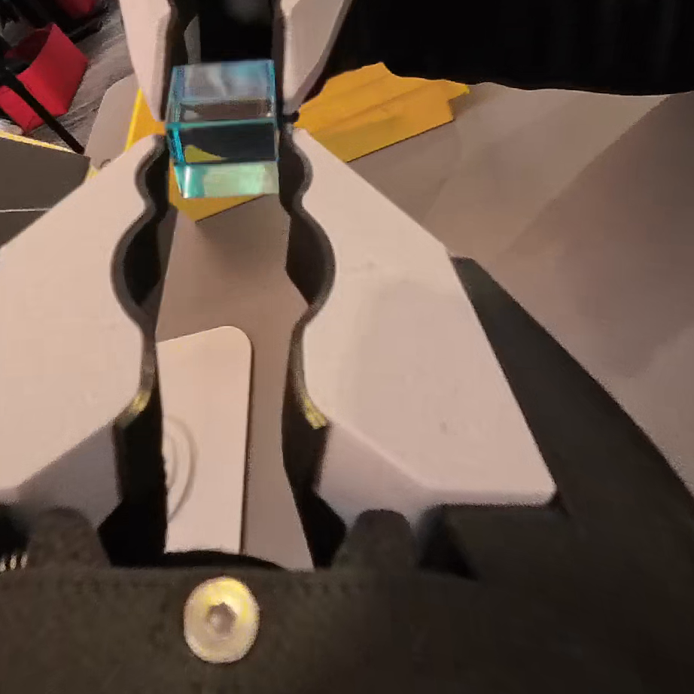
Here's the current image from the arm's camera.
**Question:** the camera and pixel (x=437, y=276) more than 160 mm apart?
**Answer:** no

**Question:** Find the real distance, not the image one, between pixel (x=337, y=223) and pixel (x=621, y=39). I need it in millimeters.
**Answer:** 316 mm

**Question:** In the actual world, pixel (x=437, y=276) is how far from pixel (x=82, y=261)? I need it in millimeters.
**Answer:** 54 mm

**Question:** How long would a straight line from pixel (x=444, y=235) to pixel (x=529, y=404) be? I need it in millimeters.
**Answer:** 395 mm

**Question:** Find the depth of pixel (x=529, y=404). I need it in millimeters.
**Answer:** 81 mm

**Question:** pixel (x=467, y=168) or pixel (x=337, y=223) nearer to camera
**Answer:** pixel (x=337, y=223)

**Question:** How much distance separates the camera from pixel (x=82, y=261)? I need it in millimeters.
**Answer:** 86 mm

